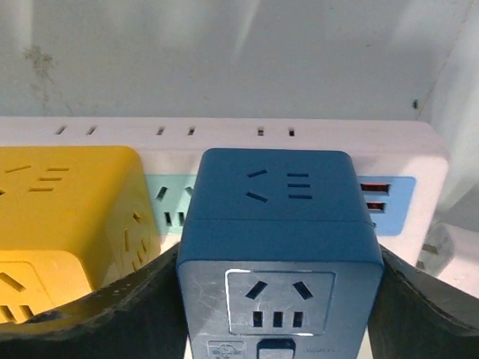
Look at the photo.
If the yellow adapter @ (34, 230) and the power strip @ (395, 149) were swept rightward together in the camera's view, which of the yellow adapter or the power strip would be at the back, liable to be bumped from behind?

the yellow adapter

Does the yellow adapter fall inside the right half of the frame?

no

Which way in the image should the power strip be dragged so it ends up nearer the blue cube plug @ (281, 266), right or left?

left

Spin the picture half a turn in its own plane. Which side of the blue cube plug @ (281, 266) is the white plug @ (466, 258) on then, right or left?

left

